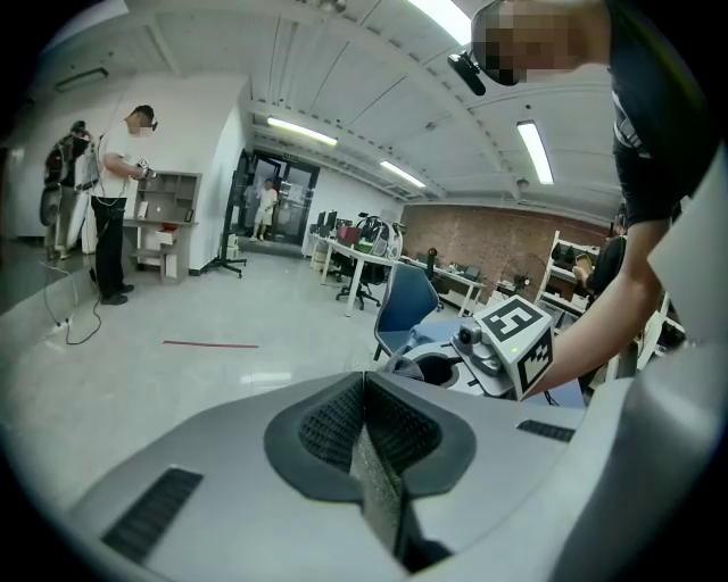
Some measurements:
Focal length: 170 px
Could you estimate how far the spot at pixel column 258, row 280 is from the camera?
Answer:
I'd say 245.5 centimetres.
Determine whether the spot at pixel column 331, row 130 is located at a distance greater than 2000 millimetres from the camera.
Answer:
Yep.
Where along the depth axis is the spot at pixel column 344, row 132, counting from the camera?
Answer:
Around 270.3 centimetres.
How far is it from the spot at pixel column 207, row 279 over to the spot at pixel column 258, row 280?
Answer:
75.8 centimetres or so.
